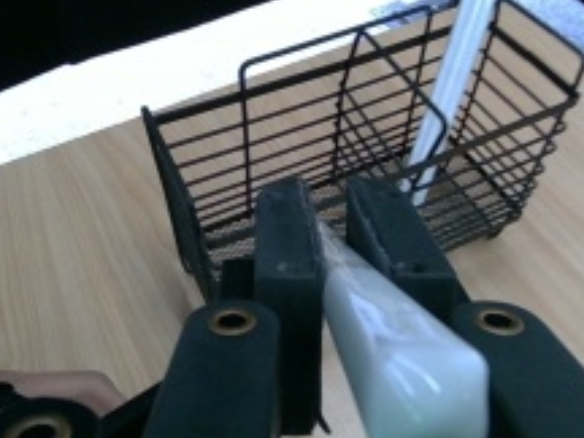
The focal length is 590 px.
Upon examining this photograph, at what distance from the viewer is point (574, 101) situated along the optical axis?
0.958ft

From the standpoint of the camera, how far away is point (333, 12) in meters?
1.630

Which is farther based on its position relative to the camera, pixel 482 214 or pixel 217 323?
pixel 482 214

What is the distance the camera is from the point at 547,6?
65.21 inches

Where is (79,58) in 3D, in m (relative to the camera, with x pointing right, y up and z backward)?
(-0.453, 0.344, -1.224)

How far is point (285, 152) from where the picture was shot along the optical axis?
1.423ft

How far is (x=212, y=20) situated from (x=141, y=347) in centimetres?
114.2

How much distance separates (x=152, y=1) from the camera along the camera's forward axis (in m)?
1.223

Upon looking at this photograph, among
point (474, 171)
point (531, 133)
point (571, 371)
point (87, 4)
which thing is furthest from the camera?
point (87, 4)

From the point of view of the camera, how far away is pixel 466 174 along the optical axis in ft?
1.378

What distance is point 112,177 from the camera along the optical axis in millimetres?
435

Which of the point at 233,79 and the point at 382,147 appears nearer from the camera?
the point at 382,147

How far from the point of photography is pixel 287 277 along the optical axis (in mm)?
82

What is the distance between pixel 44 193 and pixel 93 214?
0.046m

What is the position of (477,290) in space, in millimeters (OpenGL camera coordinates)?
(115, -44, -369)

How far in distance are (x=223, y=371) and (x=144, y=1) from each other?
1.279m

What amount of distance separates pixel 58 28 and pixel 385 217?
1219mm
